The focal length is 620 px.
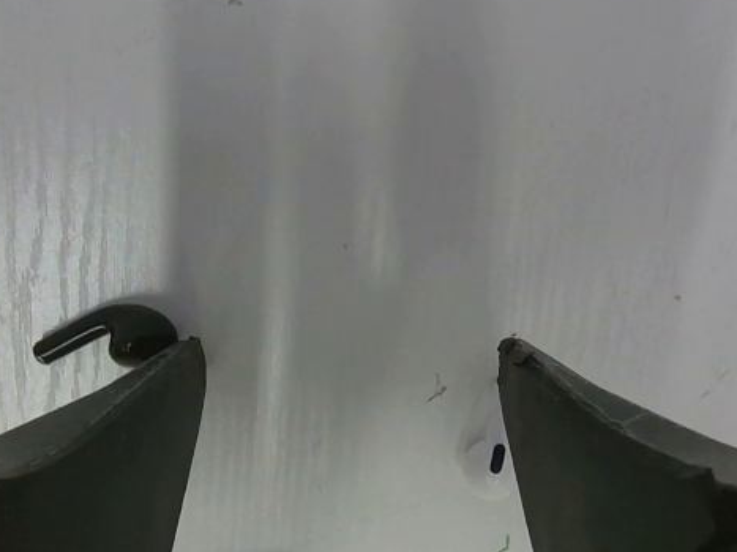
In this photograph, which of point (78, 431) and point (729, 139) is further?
point (729, 139)

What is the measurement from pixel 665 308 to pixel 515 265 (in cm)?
4.7

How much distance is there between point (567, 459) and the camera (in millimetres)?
103

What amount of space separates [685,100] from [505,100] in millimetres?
48

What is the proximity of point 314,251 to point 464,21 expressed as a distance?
0.064 m

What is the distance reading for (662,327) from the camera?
0.567 feet

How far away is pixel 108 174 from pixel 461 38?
0.286 feet

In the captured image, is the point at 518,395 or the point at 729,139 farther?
the point at 729,139

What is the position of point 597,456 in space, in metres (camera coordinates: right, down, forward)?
(0.033, 0.026, 0.090)

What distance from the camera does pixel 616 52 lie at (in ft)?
0.495

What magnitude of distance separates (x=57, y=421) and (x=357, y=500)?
0.099 m

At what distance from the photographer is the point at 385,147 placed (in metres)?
0.147

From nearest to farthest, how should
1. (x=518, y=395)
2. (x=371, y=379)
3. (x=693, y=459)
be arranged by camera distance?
1. (x=693, y=459)
2. (x=518, y=395)
3. (x=371, y=379)

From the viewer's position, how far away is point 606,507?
0.286ft

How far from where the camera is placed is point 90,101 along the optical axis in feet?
0.439

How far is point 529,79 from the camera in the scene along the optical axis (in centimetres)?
14.9

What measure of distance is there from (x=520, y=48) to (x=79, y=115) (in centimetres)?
10.2

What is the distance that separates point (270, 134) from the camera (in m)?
0.142

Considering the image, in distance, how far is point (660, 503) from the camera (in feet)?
0.236

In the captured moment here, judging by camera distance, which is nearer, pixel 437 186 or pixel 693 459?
pixel 693 459

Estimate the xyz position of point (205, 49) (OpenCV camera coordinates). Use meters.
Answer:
(-0.036, -0.050, 0.135)

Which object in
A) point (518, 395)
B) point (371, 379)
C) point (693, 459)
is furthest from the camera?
point (371, 379)

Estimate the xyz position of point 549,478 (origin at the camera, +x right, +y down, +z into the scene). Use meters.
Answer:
(0.033, 0.037, 0.112)
